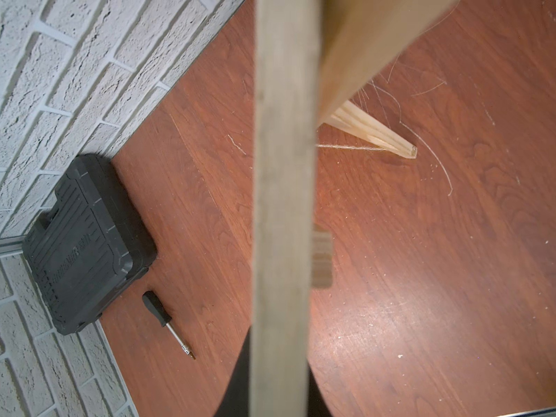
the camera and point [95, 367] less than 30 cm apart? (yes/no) no
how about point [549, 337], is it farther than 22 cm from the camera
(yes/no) yes
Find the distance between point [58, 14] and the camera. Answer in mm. 307 mm
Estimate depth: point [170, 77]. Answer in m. 0.474 m
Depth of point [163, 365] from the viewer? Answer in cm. 55.1 cm
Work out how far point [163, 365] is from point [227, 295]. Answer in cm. 25.9 cm
